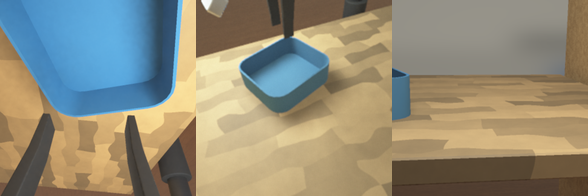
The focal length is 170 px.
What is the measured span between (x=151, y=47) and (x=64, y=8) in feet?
0.419

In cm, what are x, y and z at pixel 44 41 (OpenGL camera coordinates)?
(-7.7, 8.1, -23.7)

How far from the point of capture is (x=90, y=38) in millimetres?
230

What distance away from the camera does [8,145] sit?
1.509 feet

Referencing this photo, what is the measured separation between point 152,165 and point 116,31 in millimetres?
425

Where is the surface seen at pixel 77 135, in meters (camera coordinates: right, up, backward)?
(-0.051, -0.092, -0.407)

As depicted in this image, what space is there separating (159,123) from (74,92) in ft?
0.648

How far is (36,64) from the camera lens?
0.216 metres

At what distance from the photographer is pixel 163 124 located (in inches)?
14.11

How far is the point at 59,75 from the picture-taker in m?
0.277

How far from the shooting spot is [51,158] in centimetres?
50.1

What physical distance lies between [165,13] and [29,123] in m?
0.343

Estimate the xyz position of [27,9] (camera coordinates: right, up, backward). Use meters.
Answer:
(-0.088, 0.111, -0.209)

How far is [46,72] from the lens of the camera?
0.239 metres

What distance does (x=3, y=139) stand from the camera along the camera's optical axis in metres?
0.439

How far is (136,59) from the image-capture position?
0.249 m

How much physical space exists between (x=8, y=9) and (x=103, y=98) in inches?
6.73

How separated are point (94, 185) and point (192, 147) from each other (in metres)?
1.498
